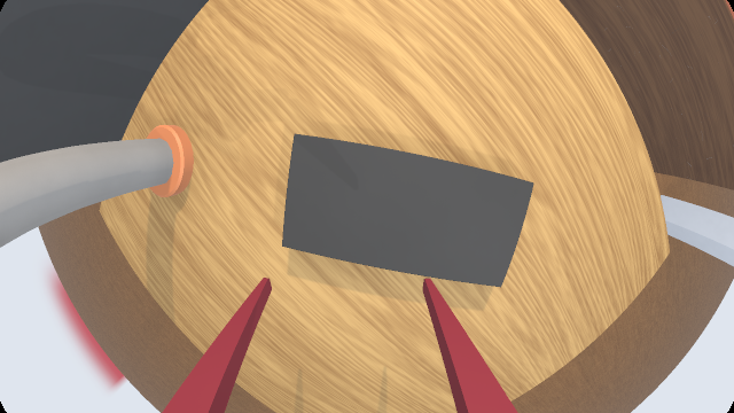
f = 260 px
* **camera-to-box at pixel x=403, y=211 distance:** 8.4 in
* **the point at x=551, y=10 camera depth:** 7.0 in
* **camera-to-point at x=176, y=318 distance:** 12.6 in
* **the point at x=633, y=279 depth (from camera):** 9.0 in
* **the point at x=575, y=201 camera distance:** 8.7 in
* **the point at x=177, y=382 observed depth:** 62.6 in
